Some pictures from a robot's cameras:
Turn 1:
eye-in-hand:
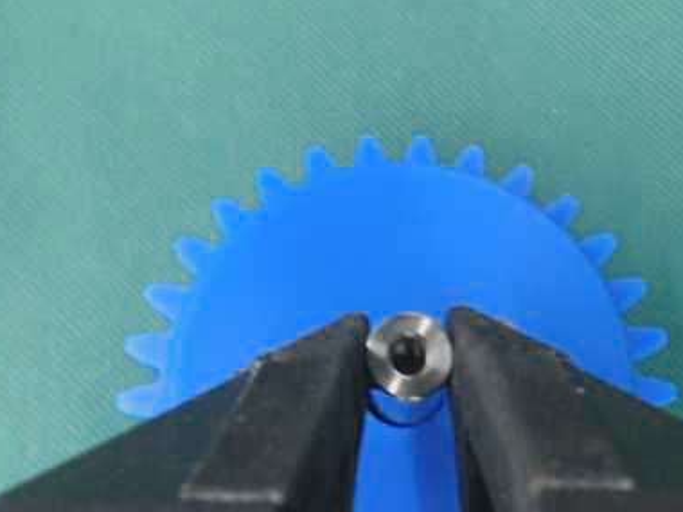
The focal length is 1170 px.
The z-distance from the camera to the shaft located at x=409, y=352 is 0.160 meters.
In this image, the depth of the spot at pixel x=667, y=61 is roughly 0.217 meters.
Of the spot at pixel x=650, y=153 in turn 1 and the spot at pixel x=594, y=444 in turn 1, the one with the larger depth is the spot at pixel x=650, y=153 in turn 1.
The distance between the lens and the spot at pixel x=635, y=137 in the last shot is 0.214 meters.
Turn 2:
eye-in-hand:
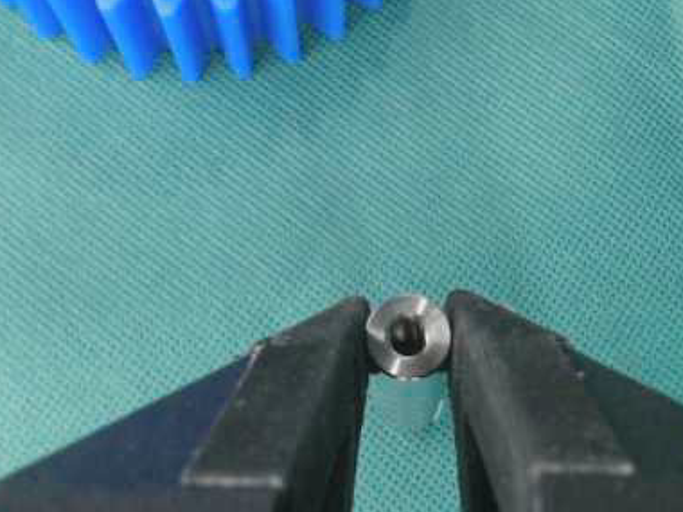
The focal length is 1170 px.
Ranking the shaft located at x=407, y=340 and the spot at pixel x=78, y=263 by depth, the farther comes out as the spot at pixel x=78, y=263.
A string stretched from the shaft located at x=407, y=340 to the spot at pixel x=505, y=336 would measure 0.033 meters.
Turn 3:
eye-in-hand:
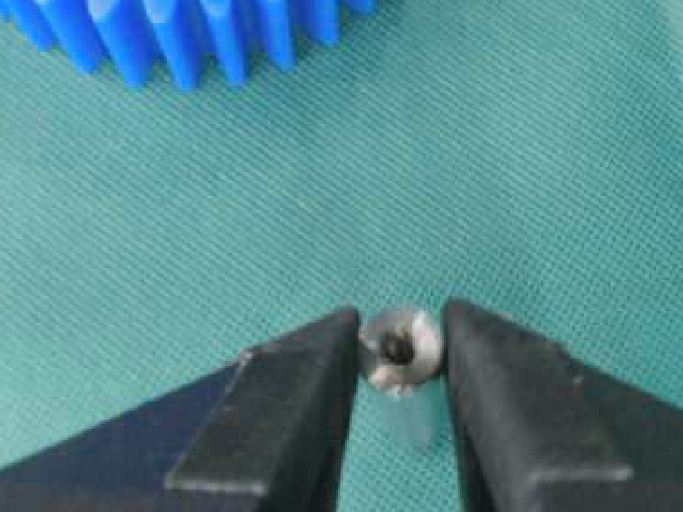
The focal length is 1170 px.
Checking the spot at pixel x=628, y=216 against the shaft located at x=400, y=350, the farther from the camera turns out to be the spot at pixel x=628, y=216.
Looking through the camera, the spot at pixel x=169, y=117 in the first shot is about 0.217 meters away.
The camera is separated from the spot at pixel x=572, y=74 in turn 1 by 0.217 meters.
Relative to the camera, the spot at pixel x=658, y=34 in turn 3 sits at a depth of 0.199 meters.
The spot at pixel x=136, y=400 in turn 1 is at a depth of 0.191 meters.
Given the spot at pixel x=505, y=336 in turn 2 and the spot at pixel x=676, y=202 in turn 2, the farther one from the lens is the spot at pixel x=676, y=202 in turn 2.
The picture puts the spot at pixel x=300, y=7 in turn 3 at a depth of 0.192 meters.
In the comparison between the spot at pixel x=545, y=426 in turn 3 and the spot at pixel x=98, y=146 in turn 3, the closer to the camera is the spot at pixel x=545, y=426 in turn 3.
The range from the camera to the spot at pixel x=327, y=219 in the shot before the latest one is 0.192 meters.
